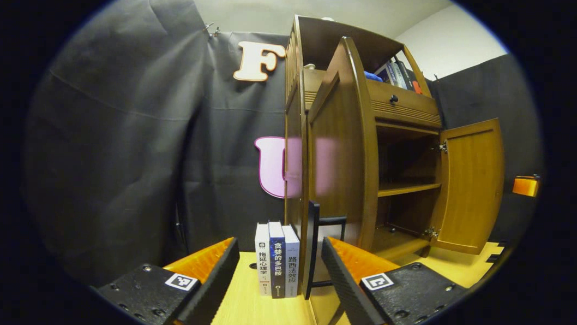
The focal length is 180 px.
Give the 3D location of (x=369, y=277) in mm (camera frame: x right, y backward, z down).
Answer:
(45, -68, 72)

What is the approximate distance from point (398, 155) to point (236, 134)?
0.755 meters

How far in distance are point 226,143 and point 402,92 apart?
0.698 meters

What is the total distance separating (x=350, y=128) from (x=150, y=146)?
470 millimetres

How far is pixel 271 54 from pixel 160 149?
2.493 ft

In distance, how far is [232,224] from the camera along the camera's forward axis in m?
0.670

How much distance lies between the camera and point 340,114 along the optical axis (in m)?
0.231

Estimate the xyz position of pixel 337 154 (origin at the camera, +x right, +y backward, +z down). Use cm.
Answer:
(7.1, -24.3, -1.3)

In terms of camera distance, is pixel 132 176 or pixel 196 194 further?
pixel 196 194

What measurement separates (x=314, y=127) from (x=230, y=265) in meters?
0.315

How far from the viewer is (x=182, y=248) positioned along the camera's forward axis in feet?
1.476

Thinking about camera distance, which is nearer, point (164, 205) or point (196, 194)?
point (164, 205)

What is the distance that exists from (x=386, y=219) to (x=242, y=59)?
3.938ft

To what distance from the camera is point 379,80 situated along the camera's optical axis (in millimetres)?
466

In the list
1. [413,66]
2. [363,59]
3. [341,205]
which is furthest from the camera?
[363,59]

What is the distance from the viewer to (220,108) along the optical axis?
0.680 m

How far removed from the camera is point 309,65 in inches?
23.76

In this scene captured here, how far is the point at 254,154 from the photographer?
0.725m

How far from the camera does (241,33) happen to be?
2.319ft

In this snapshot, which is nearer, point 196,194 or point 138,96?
point 138,96

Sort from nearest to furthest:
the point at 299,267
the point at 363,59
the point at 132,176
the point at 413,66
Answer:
1. the point at 132,176
2. the point at 299,267
3. the point at 413,66
4. the point at 363,59

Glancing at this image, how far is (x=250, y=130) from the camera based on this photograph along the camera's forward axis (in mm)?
728

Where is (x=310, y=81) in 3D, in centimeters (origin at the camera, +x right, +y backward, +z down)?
(5.7, -38.8, -22.8)
